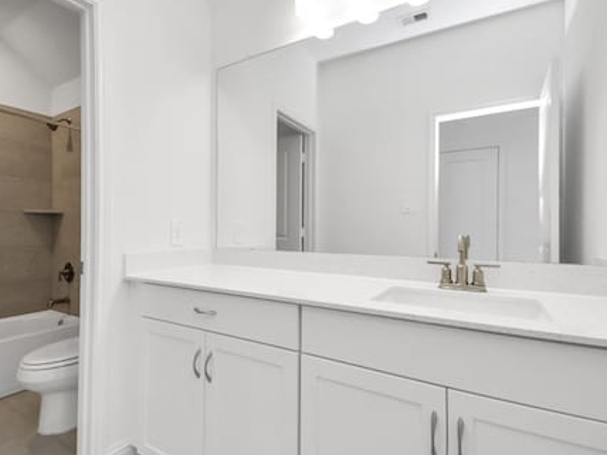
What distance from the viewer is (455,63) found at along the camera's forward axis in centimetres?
147

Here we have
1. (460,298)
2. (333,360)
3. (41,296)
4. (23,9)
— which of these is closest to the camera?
(333,360)

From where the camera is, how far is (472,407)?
0.84 meters

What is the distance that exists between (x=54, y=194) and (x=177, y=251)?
6.10ft

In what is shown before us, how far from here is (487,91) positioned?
1.41m

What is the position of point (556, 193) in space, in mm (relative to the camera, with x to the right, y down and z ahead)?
(904, -120, 1316)

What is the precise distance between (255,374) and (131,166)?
1.06 m

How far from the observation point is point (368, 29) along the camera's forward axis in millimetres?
1626

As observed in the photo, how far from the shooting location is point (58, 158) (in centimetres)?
283

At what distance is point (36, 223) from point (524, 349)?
333cm

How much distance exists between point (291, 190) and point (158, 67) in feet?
2.90

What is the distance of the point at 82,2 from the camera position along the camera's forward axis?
54.6 inches

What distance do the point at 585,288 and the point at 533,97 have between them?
2.29 ft

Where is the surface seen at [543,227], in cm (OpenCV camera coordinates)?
(86, 0, 132)

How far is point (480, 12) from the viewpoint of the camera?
4.64 feet

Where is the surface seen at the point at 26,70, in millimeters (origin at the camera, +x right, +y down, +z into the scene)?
(-2182, -1232, 2653)

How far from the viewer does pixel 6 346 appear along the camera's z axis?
7.19 ft

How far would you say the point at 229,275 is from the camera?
1.59 metres

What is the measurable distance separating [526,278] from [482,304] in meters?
0.23

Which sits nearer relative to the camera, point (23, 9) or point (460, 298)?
point (460, 298)

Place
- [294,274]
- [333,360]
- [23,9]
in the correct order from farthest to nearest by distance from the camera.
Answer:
[23,9], [294,274], [333,360]

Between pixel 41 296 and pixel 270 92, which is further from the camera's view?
pixel 41 296
